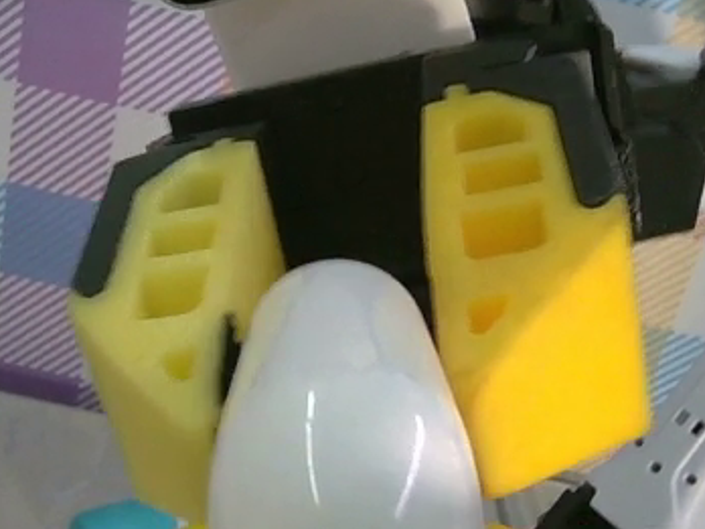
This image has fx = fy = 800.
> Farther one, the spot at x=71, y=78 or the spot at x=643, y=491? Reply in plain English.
As for the spot at x=71, y=78 and the spot at x=643, y=491, the farther away is the spot at x=71, y=78.
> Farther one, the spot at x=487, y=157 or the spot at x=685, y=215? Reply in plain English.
As for the spot at x=487, y=157 and the spot at x=685, y=215, the farther away is the spot at x=685, y=215.
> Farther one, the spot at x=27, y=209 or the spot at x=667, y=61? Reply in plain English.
As for the spot at x=27, y=209 and the spot at x=667, y=61, the farther away is the spot at x=27, y=209.
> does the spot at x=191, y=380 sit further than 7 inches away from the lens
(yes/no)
no
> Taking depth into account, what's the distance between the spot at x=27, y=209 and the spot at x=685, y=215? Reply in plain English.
The spot at x=27, y=209 and the spot at x=685, y=215 are 23.9 inches apart.
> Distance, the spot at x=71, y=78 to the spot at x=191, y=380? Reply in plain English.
Going straight from the spot at x=71, y=78 to the spot at x=191, y=380 covers 25.6 inches.
